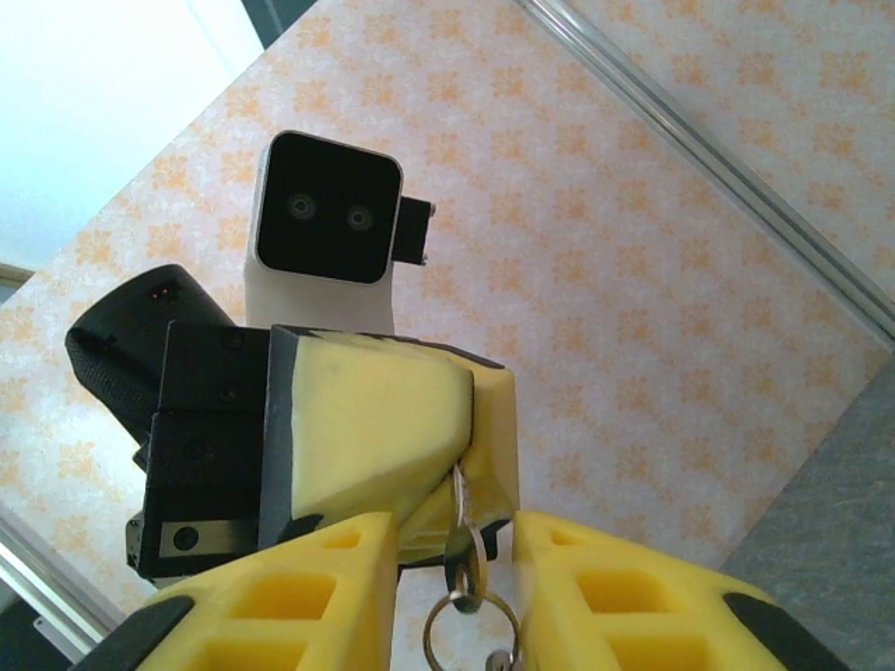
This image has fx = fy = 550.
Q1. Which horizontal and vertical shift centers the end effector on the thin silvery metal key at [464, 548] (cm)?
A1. 0.2 right; 0.4 down

